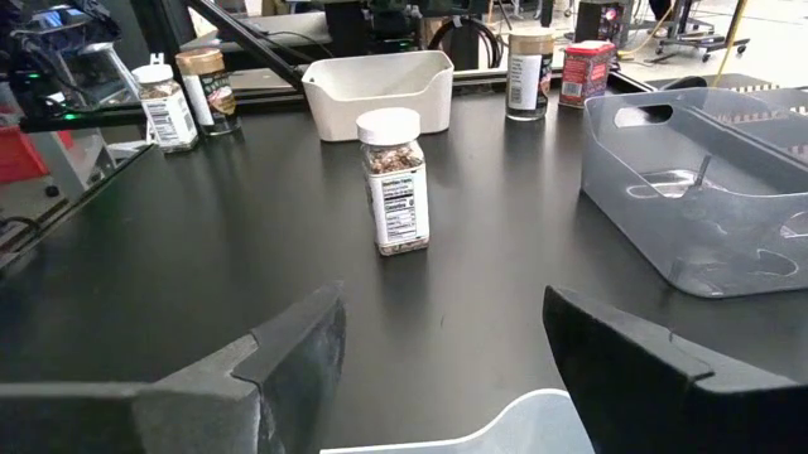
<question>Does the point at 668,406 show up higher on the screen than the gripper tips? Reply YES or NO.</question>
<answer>NO.</answer>
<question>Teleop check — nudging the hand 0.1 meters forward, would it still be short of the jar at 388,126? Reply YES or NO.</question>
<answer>YES.</answer>
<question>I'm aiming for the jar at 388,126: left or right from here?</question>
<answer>Left.</answer>
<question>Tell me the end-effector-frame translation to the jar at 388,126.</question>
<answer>Left by 0.024 meters, then up by 0.025 meters, then forward by 0.192 meters.</answer>
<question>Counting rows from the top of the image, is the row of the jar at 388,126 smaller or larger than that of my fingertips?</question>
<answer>Smaller.</answer>
